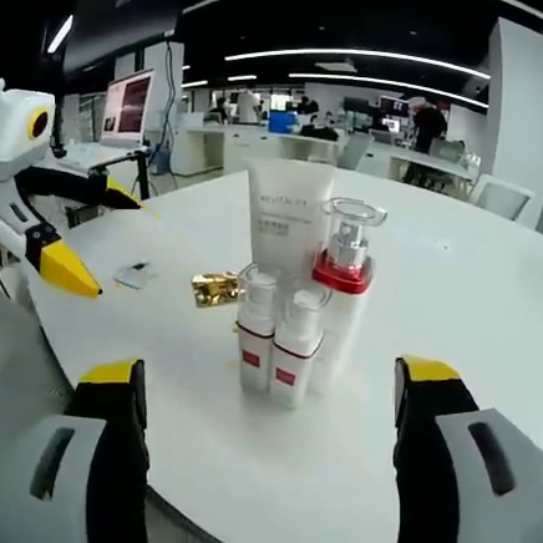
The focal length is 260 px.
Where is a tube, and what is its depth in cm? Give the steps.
Pixel: (289, 189)
Opposite edges: (283, 270), (291, 160)
Span in the image = sqrt((291 - 283)^2 + (270 - 160)^2) = 110 px
True span: about 7.5 cm
Distance = focal length * true span / span in the image = 260 * 7.5 / 110 = 17.7 cm
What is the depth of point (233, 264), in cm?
39.5
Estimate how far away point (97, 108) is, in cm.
377.0
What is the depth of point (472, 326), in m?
0.270
